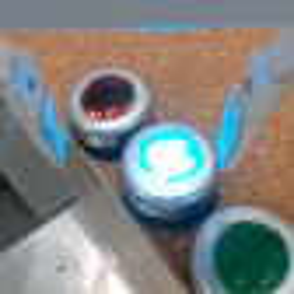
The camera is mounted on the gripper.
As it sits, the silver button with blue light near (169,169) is 4.5 centimetres tall.
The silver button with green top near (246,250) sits 21.0 centimetres from the camera.
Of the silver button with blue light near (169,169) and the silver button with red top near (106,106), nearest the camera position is the silver button with blue light.
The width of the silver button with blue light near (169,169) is 6.5 centimetres.
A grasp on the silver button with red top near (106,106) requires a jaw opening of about 6.1 centimetres.
